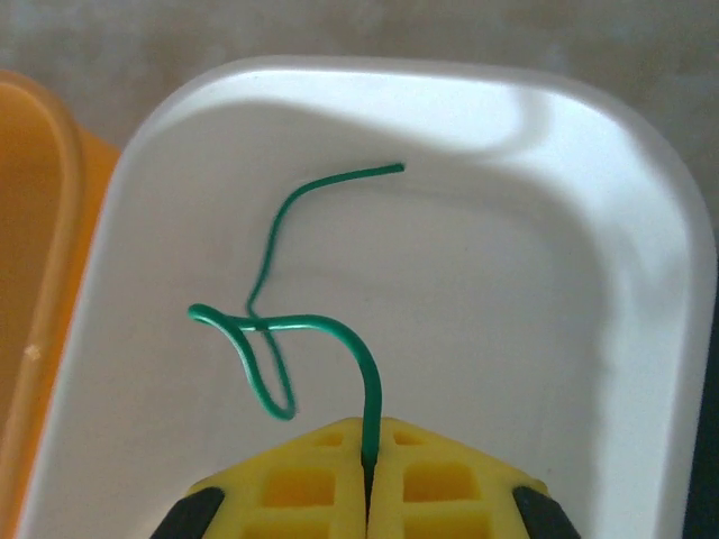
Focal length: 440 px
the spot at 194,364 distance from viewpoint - 0.180 m
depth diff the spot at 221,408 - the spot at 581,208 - 0.046 m
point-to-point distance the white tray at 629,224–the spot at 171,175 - 0.141 m
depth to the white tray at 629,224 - 0.116 m
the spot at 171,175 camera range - 0.150 m
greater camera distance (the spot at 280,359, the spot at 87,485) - the spot at 280,359
